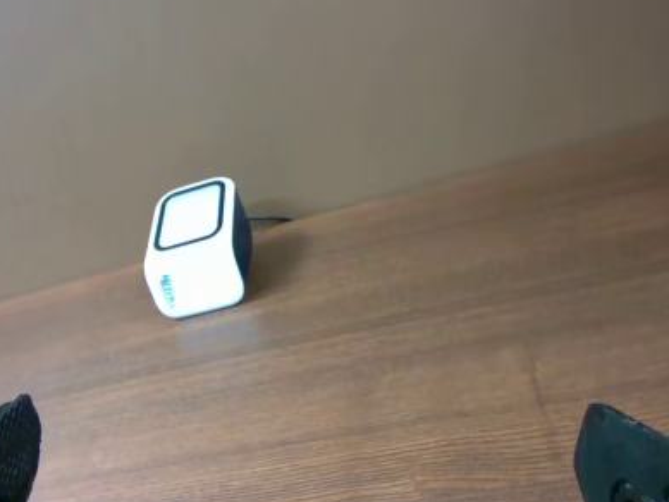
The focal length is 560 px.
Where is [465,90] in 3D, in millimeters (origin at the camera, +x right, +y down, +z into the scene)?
(134, -166, 573)

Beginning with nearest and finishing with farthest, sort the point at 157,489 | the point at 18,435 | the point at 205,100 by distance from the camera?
the point at 18,435
the point at 157,489
the point at 205,100

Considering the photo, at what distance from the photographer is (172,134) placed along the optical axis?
0.598 meters

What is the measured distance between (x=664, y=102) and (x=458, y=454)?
0.463 m

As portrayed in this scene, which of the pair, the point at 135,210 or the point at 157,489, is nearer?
the point at 157,489

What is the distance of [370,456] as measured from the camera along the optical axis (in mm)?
326

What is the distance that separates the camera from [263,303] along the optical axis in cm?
50.7

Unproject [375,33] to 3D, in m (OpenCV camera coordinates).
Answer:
(0.041, -0.215, 0.545)

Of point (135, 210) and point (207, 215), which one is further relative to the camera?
point (135, 210)

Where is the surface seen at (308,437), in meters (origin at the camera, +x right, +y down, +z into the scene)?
(-0.016, 0.116, 0.353)

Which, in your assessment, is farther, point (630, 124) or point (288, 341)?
point (630, 124)

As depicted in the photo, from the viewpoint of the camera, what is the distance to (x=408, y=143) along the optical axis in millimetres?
602

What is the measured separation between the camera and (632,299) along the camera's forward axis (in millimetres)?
374

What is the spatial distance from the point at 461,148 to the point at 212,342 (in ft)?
1.090

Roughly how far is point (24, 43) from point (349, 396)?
48.5 cm

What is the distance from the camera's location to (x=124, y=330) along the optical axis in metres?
0.540

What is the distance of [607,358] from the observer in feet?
1.107

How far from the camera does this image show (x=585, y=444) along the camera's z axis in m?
0.096

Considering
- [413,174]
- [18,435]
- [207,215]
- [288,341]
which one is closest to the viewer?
[18,435]

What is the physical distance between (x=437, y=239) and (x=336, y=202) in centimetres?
16.1

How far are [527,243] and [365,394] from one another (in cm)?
19.4

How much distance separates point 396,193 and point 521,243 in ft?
0.615

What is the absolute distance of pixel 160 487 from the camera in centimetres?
35.1
